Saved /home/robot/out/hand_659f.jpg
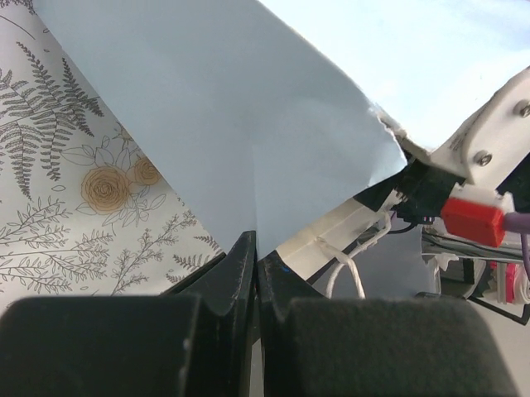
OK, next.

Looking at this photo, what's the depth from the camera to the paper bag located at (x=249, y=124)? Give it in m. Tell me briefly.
Close to 0.130 metres.
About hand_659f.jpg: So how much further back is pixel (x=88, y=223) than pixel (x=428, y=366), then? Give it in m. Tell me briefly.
Just about 0.237 metres.
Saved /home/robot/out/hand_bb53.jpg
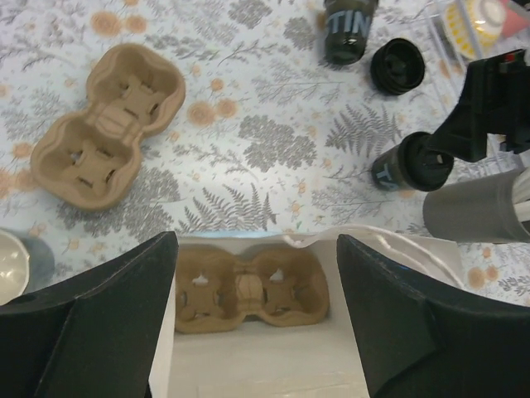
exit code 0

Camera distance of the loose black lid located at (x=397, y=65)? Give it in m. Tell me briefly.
0.559 metres from the camera.
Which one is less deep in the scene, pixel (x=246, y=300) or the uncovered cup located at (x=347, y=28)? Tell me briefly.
That's pixel (x=246, y=300).
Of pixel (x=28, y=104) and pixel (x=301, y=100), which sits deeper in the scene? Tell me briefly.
I'd go with pixel (x=301, y=100).
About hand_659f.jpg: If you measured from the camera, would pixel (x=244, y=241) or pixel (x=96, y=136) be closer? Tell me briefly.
I'd say pixel (x=244, y=241).
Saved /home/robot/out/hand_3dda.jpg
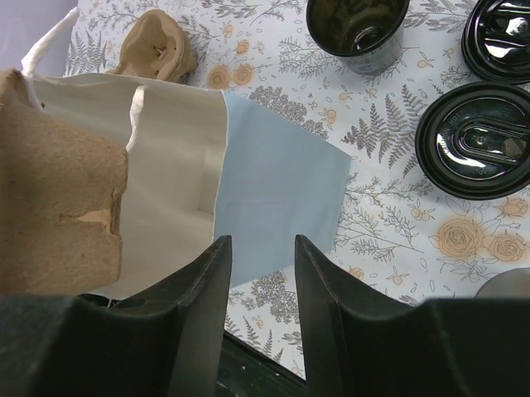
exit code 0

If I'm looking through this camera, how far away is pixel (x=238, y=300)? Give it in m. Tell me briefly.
Roughly 0.453 metres.
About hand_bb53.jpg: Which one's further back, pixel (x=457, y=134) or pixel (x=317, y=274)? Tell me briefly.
Pixel (x=317, y=274), it's more distant.
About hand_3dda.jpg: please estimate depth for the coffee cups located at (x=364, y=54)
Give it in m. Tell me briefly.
I'd say 0.284 metres.
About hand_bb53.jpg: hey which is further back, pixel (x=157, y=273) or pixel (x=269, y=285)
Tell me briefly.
That would be pixel (x=269, y=285).
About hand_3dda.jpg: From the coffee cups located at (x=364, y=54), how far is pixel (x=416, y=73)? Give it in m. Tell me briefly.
Best guess: 0.101 metres.
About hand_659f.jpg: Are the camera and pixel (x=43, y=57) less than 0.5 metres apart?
yes
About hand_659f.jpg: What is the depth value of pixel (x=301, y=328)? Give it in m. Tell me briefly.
It's about 0.032 metres away.
